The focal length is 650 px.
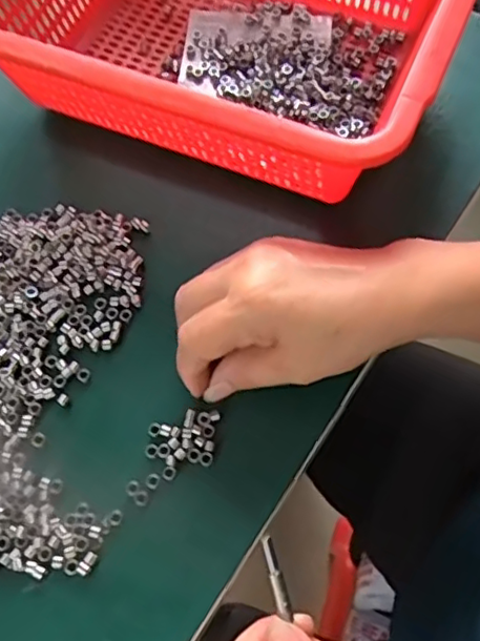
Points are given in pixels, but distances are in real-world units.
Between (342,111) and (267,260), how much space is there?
172mm

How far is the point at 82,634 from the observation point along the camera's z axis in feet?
1.08

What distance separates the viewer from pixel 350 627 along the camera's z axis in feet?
2.00

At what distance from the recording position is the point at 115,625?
331mm

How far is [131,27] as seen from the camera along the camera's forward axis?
0.51 m

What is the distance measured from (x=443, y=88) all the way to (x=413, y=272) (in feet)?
0.72

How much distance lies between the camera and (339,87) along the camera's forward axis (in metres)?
0.46

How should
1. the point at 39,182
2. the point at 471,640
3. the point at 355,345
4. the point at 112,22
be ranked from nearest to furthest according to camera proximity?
the point at 355,345
the point at 471,640
the point at 39,182
the point at 112,22

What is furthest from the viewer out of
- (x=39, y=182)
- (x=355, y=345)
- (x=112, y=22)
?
(x=112, y=22)

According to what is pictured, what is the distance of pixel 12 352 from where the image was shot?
38.9 cm

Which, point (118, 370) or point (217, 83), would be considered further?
point (217, 83)

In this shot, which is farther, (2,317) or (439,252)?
(2,317)

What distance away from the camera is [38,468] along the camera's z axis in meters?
0.36

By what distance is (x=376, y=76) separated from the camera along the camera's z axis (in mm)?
461

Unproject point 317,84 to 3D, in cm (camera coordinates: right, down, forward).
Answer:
(5.6, -16.9, 45.7)

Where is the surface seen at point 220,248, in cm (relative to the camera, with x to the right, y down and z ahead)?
(-1.3, -4.7, 41.6)

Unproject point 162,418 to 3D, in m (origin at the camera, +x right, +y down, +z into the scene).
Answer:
(-0.044, 0.056, 0.370)

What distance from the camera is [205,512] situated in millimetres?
352

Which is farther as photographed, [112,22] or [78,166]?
[112,22]

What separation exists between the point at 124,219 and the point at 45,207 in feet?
0.18

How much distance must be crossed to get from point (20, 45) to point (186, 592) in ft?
1.03

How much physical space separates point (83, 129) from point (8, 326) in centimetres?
15.6

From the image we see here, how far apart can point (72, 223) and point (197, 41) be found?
181mm
